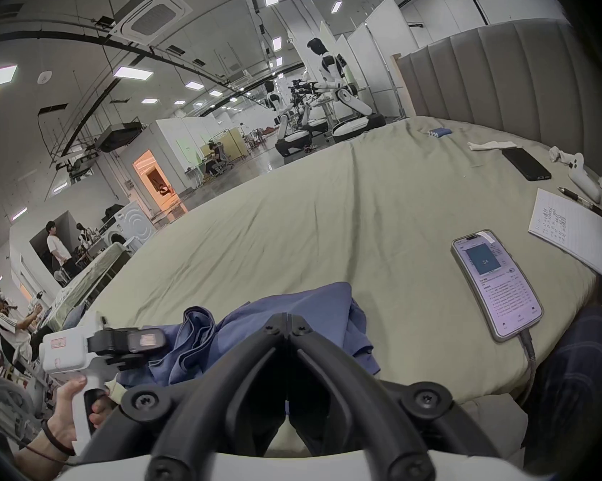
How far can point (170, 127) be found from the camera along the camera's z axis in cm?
578.1

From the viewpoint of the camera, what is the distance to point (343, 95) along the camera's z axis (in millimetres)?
2089

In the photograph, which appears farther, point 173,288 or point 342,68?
point 342,68

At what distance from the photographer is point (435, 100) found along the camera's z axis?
2.324 feet

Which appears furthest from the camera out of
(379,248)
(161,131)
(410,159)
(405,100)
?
(161,131)

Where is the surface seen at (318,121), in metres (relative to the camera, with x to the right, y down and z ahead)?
(0.480, -2.954, 4.522)

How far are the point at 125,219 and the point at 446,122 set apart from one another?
11.128ft

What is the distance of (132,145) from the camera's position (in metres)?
5.313

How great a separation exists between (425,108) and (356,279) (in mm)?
1103

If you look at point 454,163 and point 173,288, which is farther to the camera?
point 173,288

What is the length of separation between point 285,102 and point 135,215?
3329mm

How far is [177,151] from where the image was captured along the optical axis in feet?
19.686

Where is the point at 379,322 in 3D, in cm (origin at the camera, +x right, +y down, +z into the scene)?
(10.3, 10.6, 24.1)

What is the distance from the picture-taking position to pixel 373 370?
185 mm

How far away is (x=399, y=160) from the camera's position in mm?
600

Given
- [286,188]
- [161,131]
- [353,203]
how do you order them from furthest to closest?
[161,131], [286,188], [353,203]

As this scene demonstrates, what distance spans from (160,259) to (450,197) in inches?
42.50

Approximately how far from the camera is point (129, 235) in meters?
2.085

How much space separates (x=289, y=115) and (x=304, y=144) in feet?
2.166

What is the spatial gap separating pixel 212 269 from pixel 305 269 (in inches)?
11.30

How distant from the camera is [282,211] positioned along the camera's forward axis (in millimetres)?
640

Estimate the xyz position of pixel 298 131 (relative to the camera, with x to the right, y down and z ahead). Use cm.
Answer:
(-2.5, -219.4, 375.2)

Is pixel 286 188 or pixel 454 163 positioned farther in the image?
pixel 286 188
